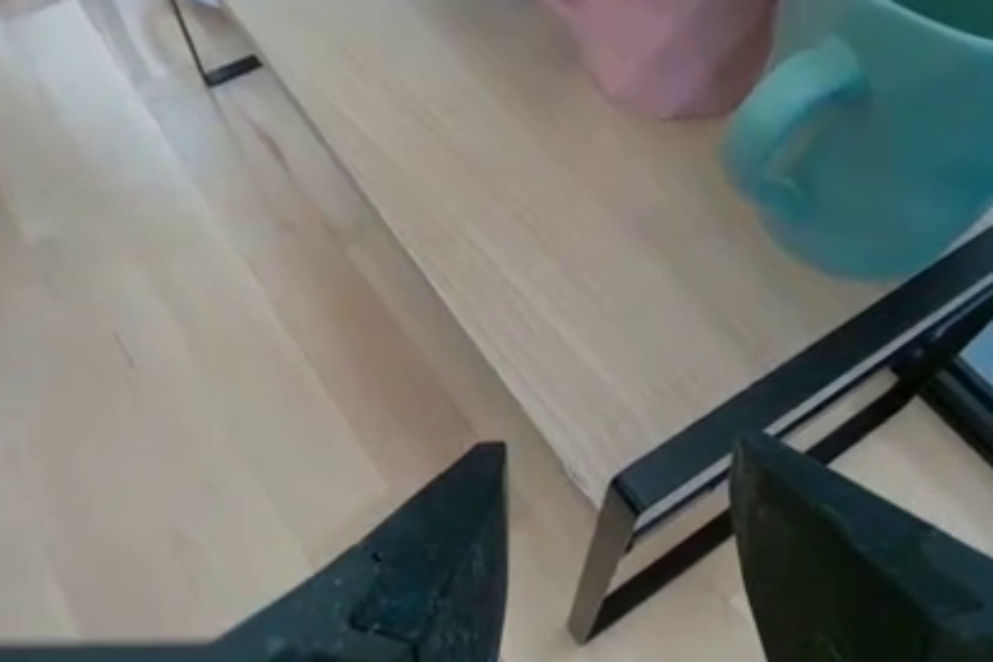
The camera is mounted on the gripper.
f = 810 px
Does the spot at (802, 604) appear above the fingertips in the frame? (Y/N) N.
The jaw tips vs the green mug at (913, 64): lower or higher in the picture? Lower.
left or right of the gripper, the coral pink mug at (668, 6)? right
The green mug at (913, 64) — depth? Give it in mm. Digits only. 179
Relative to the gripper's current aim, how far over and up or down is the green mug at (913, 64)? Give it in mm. 74 to the right / 53 up
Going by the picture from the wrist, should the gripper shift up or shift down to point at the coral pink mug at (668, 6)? up
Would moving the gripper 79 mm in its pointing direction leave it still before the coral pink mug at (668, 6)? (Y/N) Y.
